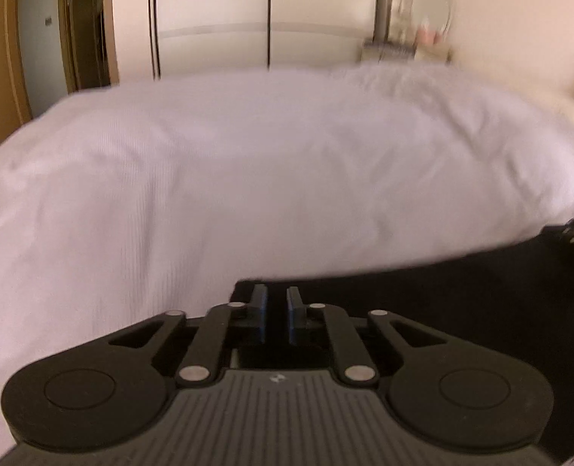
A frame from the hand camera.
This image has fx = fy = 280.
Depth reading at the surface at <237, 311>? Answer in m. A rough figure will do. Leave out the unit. 0.10
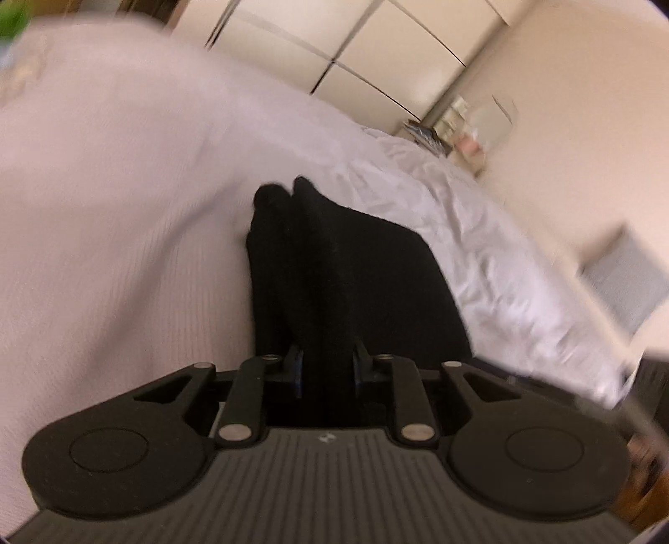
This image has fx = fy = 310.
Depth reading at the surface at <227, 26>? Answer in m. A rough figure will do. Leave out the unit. 1.42
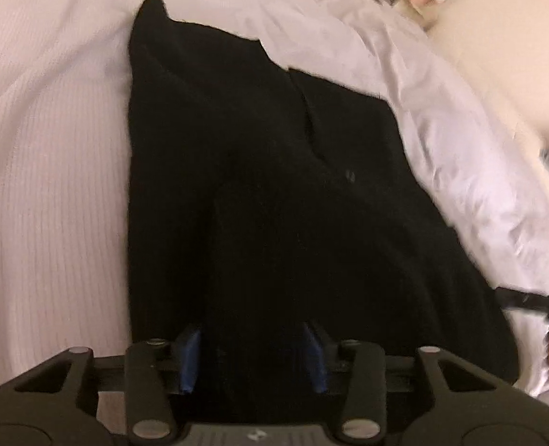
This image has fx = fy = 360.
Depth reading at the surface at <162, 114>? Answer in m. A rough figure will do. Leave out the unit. 0.22
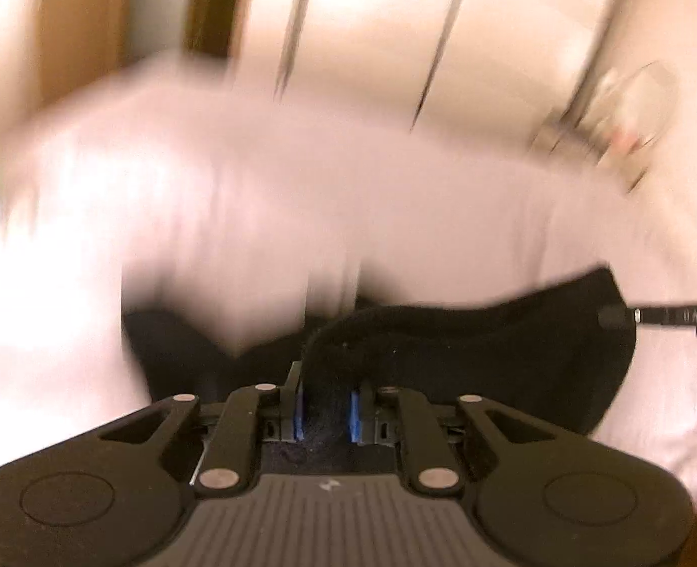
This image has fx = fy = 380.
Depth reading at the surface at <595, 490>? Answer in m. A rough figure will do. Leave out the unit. 0.05
